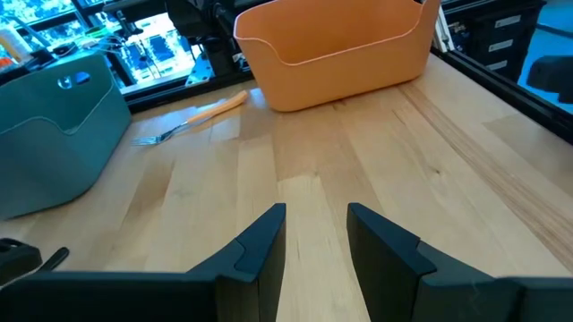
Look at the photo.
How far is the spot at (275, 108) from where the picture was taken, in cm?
Estimated at 43.1 cm.
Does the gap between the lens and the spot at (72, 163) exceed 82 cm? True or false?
False
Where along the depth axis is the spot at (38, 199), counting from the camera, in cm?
Its depth is about 37.4 cm.
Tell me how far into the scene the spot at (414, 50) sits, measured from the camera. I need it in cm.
The spot at (414, 50) sits about 37.7 cm away.
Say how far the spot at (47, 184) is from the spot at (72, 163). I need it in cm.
Best guess: 3.9 cm.
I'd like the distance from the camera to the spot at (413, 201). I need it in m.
About 0.262 m from the camera.
